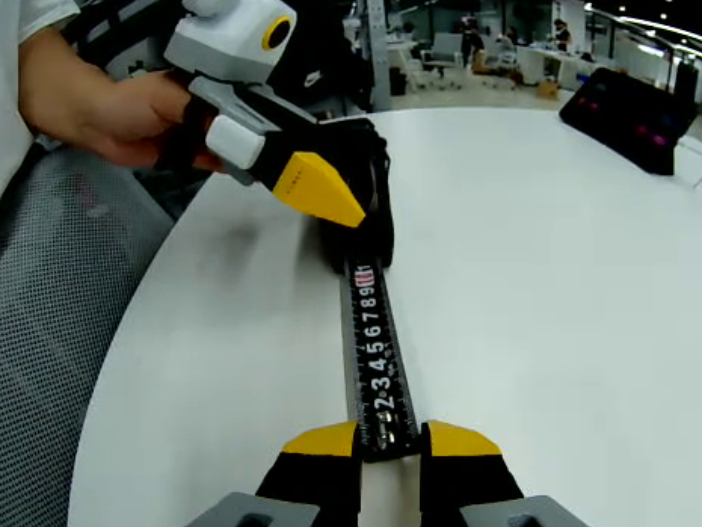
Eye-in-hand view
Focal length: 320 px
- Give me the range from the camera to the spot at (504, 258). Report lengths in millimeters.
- 202 mm
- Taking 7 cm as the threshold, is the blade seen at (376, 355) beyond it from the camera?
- yes
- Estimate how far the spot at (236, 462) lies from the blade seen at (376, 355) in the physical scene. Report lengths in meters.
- 0.09 m
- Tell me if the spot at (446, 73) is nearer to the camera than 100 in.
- no
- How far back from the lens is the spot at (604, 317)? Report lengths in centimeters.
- 14 cm
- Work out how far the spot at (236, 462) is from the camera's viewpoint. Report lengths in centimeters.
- 13 cm
